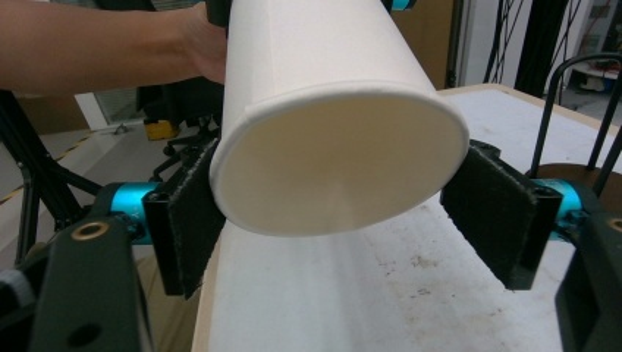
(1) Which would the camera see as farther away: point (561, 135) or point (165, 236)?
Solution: Probably point (561, 135).
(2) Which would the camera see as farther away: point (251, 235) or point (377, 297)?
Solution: Probably point (251, 235).
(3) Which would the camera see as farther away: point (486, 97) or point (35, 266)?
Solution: Probably point (486, 97).
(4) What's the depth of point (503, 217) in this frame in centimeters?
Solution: Its depth is about 8.2 centimeters.
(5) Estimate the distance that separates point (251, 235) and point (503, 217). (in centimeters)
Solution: 26.9 centimeters or so.
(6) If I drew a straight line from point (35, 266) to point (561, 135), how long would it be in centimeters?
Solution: ~54.4 centimeters
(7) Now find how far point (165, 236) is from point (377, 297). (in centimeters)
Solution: About 20.3 centimeters.
